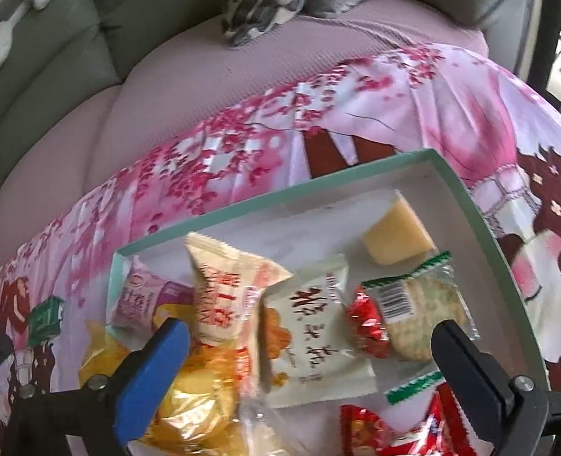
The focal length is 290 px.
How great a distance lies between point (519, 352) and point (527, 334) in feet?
0.047

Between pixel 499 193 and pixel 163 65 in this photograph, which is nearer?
pixel 499 193

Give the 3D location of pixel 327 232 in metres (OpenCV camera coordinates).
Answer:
(0.035, 0.004, 0.217)

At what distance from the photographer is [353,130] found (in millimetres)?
266

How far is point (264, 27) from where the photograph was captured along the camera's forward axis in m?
0.414

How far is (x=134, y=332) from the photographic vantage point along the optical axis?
7.93 inches

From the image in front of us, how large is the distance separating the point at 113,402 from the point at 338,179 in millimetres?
195

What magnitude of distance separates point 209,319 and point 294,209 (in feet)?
0.372

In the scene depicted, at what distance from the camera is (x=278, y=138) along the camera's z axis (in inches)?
11.45

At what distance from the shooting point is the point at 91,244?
30.8cm

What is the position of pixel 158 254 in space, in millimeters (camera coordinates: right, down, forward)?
(-111, 23, 249)

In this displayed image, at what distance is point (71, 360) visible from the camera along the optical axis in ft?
0.778

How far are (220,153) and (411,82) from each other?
0.753 feet

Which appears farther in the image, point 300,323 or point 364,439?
point 300,323

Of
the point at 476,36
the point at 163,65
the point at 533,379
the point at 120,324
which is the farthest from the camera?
the point at 163,65

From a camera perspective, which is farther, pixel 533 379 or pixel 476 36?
pixel 476 36

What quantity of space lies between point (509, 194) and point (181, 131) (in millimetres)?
387

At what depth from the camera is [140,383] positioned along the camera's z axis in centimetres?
7.2

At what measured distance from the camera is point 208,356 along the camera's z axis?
0.125 metres

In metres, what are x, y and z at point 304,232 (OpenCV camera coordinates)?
(0.019, 0.003, 0.223)

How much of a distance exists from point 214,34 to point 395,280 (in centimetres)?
59.3

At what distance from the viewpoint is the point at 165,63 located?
526mm

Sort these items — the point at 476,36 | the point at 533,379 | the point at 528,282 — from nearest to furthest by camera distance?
1. the point at 533,379
2. the point at 528,282
3. the point at 476,36
